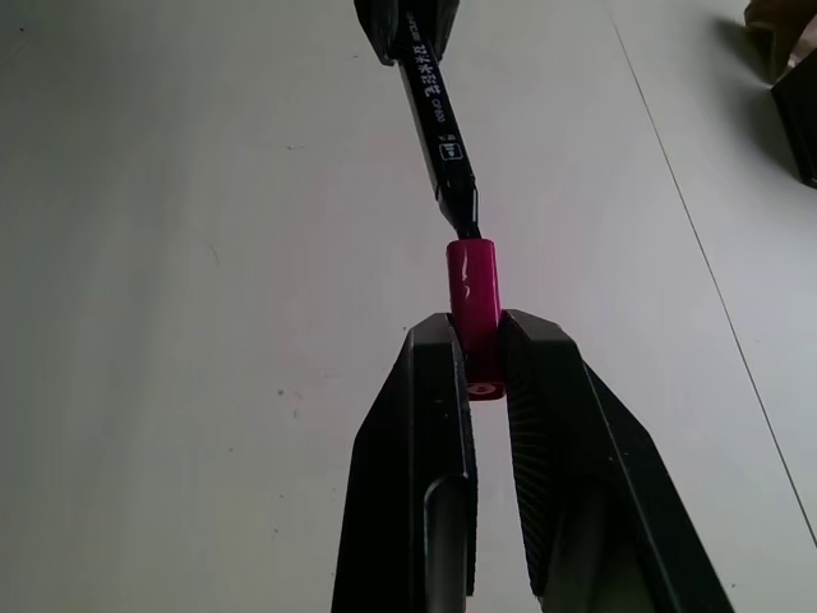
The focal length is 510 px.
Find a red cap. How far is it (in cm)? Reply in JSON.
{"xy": [472, 299], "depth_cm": 10.0}
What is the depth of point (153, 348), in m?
0.204
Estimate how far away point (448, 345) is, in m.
0.078
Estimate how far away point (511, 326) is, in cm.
9.2
